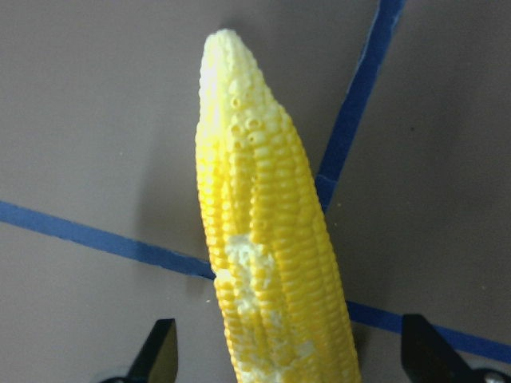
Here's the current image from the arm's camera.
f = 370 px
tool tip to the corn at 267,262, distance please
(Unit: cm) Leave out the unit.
4.5
